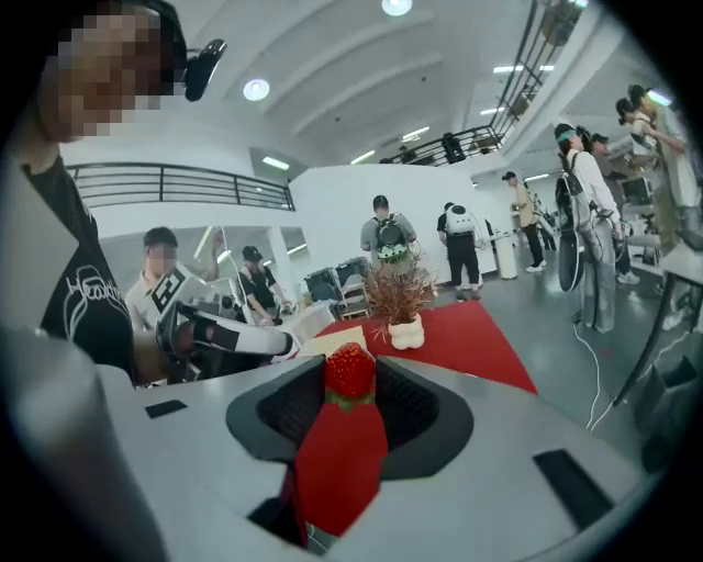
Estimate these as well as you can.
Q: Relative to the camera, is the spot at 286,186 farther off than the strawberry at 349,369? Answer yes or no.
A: Yes
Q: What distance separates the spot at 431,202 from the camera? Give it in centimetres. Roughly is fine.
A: 277 centimetres
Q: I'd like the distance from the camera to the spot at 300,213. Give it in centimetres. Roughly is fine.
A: 398 centimetres
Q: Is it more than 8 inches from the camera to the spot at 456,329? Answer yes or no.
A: Yes
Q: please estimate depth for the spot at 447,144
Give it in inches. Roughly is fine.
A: 134 inches
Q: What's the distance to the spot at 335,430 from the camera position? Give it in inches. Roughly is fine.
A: 9 inches
